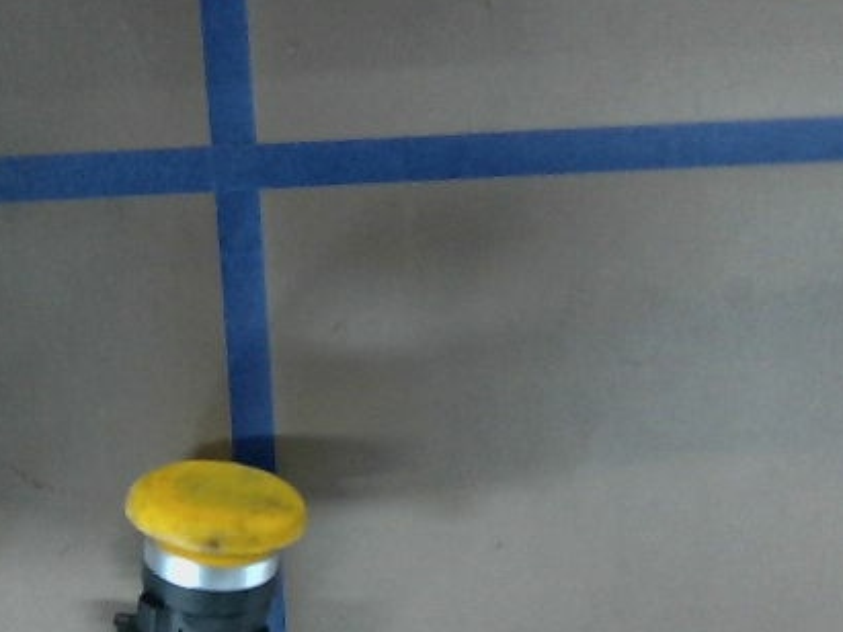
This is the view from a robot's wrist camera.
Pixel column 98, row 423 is 0.000 m above the tabletop.
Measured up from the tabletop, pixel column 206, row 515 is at 0.031 m.
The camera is 0.214 m above the tabletop.
